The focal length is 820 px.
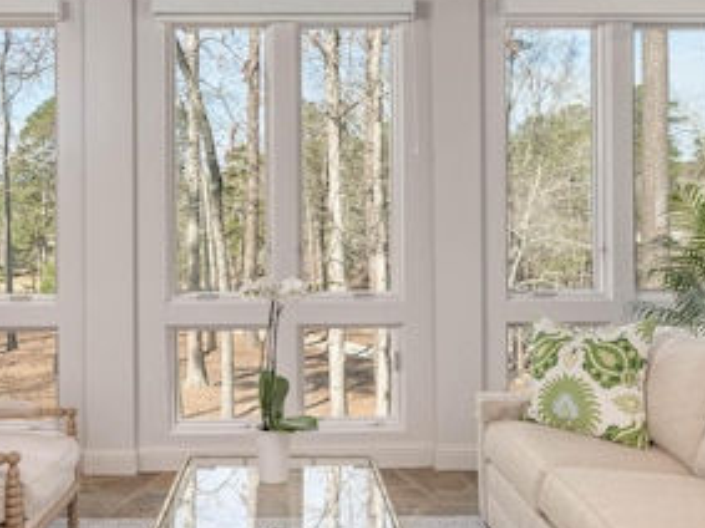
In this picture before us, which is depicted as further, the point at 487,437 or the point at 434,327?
the point at 434,327

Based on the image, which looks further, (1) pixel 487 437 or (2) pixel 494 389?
(2) pixel 494 389

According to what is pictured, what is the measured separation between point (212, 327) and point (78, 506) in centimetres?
112

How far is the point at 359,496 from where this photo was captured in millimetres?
2627

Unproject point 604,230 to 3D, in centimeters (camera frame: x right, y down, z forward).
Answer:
(132, -18, 446)

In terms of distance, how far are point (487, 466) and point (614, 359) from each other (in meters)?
0.64

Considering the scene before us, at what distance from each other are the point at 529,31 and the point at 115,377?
2809 mm

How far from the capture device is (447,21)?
416cm

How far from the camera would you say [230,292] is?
424 cm

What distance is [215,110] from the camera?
421 cm

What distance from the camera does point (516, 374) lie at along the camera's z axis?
175 inches

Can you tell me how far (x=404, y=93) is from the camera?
425 cm

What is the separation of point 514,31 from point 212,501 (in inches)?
117

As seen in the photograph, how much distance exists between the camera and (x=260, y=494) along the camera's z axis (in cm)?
260

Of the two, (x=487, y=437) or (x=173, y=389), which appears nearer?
(x=487, y=437)

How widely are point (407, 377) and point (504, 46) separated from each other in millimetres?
1793

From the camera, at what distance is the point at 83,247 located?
13.2 ft

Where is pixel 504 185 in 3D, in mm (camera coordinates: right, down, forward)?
(768, -409, 4281)

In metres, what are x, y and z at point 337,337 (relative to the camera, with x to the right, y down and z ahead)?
(-0.09, 0.39, 4.39)

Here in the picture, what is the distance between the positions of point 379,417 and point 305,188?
129 cm

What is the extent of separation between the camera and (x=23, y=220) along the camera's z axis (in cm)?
412
